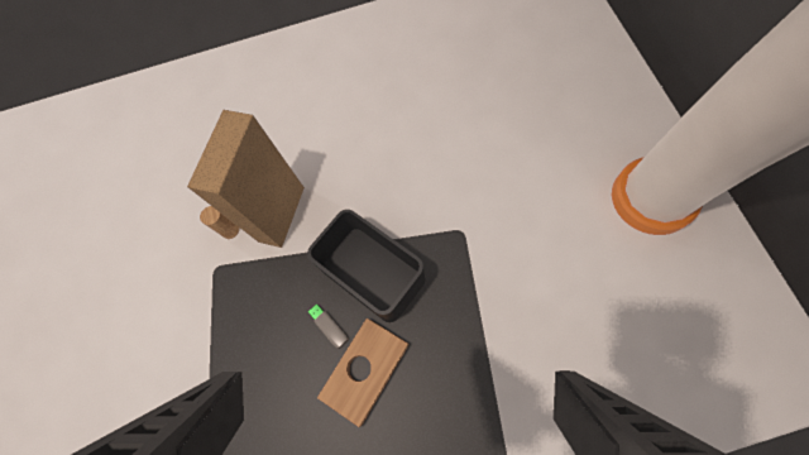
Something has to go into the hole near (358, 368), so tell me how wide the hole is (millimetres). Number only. 26
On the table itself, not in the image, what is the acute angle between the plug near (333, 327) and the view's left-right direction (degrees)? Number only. 47
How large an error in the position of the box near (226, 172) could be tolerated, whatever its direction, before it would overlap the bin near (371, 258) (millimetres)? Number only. 54
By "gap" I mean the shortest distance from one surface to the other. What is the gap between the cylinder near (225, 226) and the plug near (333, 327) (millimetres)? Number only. 136
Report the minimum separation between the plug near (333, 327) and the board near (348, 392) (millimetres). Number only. 7
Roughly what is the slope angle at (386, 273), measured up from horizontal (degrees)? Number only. 0
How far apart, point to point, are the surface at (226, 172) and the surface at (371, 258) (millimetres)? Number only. 186
